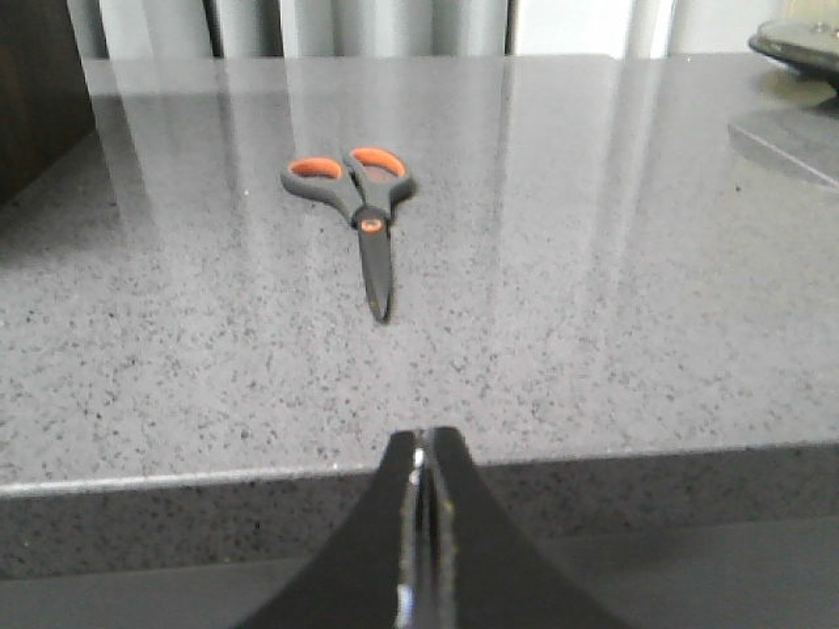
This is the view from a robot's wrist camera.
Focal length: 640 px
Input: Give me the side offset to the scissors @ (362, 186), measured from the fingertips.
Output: left: 1.3 inches
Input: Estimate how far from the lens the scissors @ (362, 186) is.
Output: 14.9 inches
